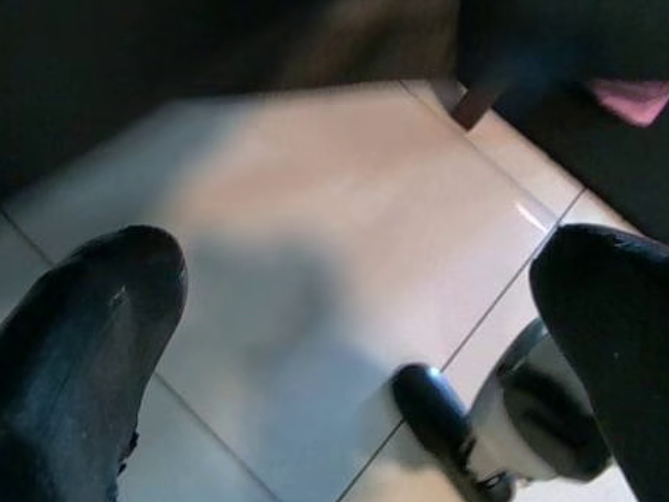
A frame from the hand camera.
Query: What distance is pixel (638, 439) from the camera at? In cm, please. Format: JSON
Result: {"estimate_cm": 8.0}
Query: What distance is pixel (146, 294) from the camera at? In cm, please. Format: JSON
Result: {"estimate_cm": 8.4}
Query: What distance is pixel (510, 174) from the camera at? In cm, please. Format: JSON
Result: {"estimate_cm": 92.1}
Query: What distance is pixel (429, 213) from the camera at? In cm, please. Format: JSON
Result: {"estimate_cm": 85.7}
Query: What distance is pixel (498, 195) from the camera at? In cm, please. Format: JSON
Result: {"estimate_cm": 89.8}
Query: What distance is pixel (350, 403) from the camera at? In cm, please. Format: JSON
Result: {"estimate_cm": 71.8}
